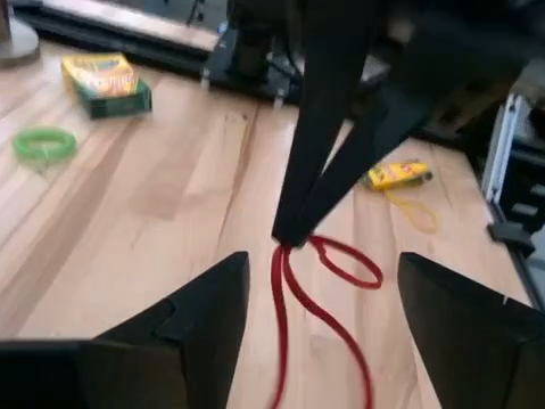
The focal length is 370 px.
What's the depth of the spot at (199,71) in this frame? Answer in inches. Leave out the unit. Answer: 20.9
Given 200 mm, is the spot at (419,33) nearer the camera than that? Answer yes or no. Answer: Yes
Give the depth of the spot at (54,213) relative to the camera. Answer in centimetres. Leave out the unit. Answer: 33.1
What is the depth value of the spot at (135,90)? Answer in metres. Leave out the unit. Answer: 0.443
